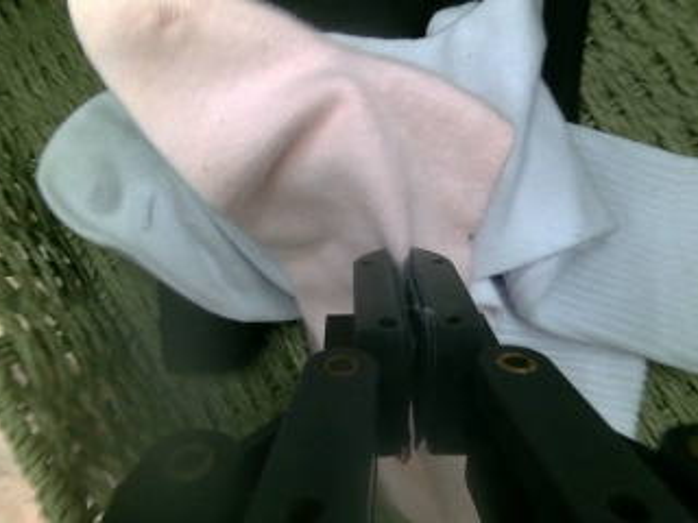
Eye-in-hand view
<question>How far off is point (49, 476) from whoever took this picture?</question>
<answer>approx. 0.111 m</answer>
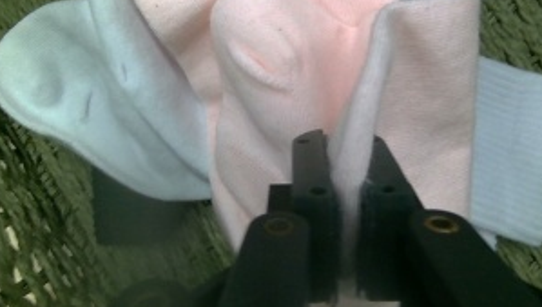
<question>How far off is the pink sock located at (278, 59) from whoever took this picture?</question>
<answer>approx. 0.102 m</answer>
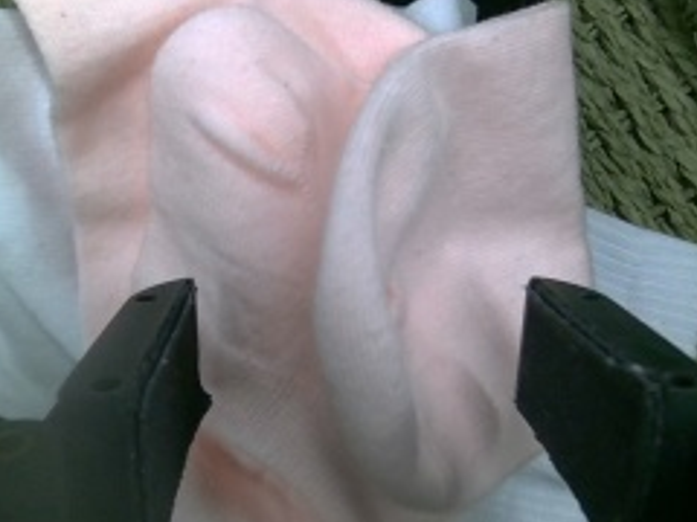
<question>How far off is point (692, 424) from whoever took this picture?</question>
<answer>approx. 0.069 m</answer>
